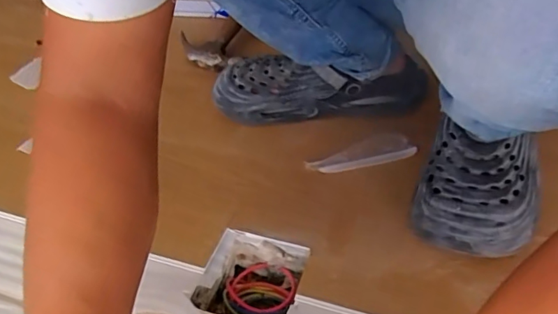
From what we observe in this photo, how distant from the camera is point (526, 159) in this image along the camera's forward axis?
1.733ft

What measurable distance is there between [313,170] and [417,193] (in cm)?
13.2

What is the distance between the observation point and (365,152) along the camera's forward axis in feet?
2.046

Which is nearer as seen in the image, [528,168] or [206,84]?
[528,168]

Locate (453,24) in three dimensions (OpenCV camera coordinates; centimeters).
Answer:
(7.9, -6.0, 21.7)

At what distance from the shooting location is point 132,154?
350mm

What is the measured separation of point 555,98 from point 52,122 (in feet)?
0.974

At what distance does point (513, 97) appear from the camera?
23.2 cm

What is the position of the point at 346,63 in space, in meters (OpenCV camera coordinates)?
(0.084, -0.117, 0.600)

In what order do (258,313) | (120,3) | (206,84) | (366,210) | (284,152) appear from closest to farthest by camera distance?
1. (120,3)
2. (258,313)
3. (366,210)
4. (284,152)
5. (206,84)

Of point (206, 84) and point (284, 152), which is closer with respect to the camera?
point (284, 152)

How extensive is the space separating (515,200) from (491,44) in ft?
1.096

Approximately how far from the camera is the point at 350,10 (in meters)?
0.591

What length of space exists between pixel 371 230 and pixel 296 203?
0.090 metres

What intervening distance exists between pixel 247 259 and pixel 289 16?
11.19 inches

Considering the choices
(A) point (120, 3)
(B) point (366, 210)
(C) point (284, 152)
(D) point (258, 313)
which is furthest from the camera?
(C) point (284, 152)

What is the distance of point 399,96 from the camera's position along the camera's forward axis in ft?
2.245

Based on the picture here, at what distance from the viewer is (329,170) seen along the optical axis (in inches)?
23.81

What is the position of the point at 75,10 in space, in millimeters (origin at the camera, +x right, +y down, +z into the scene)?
(-130, -94, 303)

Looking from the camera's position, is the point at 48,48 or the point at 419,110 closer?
the point at 48,48

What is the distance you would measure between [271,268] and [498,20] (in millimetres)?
414

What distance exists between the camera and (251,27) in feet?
1.866

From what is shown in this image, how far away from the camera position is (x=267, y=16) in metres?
0.552
